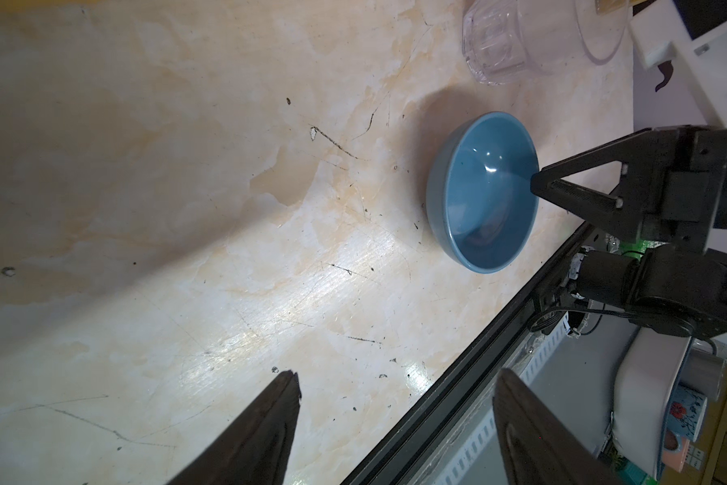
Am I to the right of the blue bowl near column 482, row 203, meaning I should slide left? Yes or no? No
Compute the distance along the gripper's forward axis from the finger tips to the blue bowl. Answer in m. 0.175 m
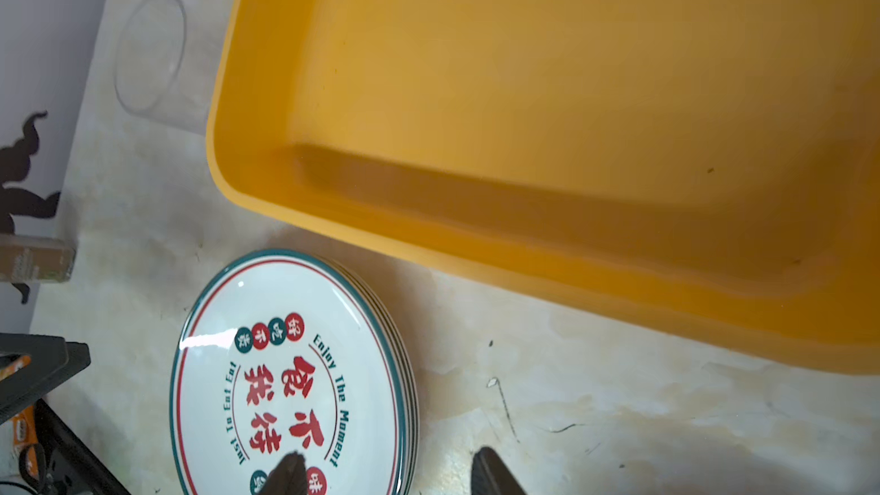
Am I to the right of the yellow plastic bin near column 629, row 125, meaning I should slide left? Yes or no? No
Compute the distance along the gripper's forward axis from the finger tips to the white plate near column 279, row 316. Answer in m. 0.173 m
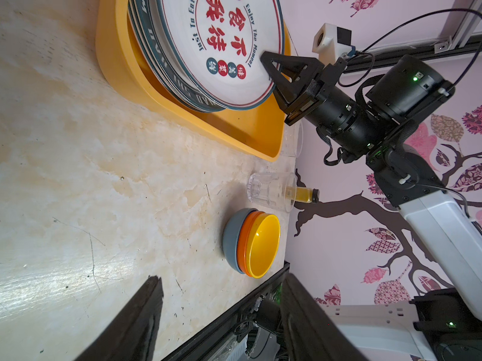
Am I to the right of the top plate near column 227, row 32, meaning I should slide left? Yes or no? No
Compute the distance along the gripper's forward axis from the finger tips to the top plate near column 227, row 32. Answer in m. 0.250 m
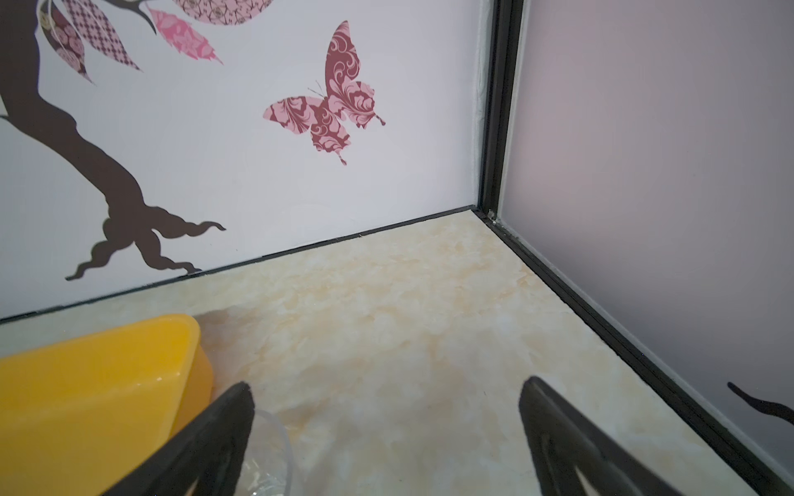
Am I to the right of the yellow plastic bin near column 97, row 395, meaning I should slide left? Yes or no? Yes
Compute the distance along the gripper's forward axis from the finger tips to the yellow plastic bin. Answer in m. 0.133 m
